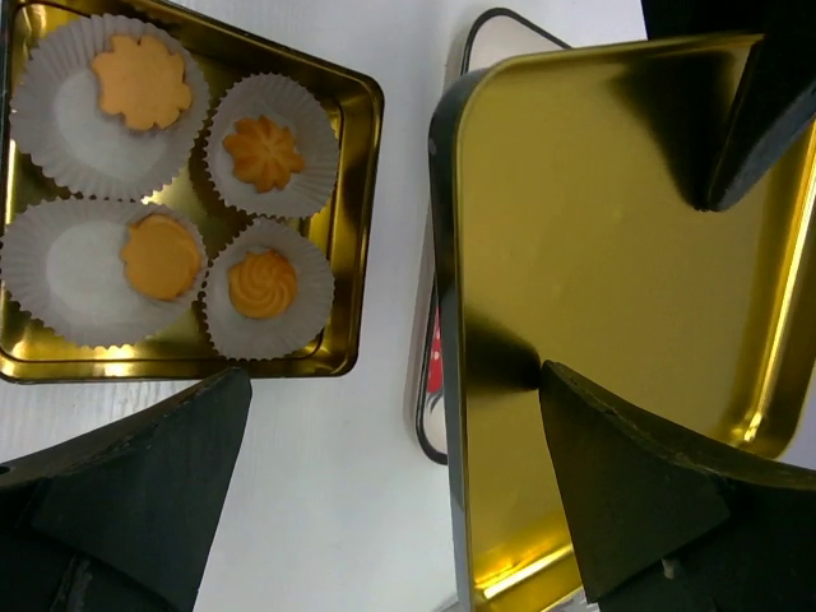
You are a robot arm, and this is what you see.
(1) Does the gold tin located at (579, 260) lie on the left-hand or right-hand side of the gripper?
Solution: right
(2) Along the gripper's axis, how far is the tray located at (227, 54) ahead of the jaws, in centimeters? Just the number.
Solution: 18
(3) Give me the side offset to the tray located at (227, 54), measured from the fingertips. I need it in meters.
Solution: left 0.09
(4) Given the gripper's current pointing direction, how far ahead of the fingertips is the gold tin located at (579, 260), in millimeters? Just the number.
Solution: 18
